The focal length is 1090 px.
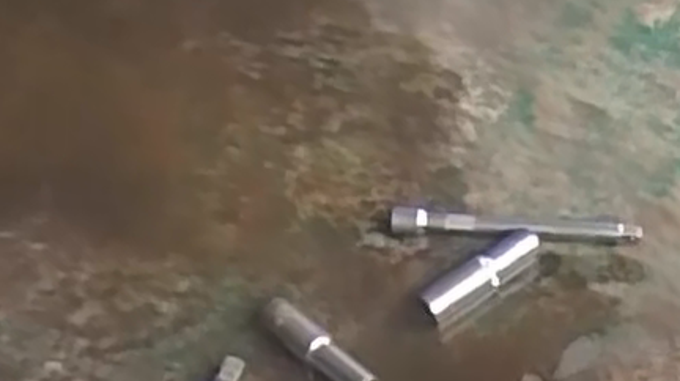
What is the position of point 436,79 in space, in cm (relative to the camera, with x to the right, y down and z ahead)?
(6.6, -7.6, 75.0)

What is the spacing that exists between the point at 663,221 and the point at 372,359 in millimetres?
199

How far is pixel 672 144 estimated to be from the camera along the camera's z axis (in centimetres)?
68.8

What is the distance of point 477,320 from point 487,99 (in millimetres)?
177

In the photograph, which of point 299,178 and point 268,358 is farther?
point 299,178

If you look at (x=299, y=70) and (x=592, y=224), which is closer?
(x=592, y=224)

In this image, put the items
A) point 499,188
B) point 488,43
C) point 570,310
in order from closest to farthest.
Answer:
point 570,310
point 499,188
point 488,43

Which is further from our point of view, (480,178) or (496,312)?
(480,178)

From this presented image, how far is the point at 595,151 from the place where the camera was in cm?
69.5

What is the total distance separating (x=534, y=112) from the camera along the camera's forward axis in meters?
0.723

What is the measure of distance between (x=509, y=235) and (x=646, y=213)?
3.66 inches

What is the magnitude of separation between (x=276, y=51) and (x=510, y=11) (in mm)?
172

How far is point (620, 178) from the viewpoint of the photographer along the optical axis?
0.679m

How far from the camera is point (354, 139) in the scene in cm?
72.3

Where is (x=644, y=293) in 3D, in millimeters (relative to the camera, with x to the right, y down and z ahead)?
(177, 59, 616)

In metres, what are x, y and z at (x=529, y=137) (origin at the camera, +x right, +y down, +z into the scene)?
(0.124, -0.035, 0.711)

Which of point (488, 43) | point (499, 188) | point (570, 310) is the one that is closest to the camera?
point (570, 310)

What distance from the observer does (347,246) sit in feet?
2.210

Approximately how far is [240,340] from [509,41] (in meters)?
0.287

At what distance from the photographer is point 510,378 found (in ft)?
1.938

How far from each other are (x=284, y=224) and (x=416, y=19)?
195 millimetres

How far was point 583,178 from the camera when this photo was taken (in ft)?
2.241

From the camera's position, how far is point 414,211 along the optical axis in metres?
0.663
